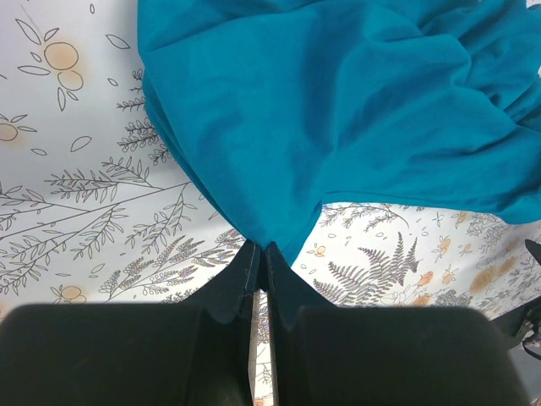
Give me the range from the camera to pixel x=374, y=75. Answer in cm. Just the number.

18.3

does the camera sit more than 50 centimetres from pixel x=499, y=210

No

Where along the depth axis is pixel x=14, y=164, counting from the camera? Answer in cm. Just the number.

15.3

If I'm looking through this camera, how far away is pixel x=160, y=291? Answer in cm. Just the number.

22.1

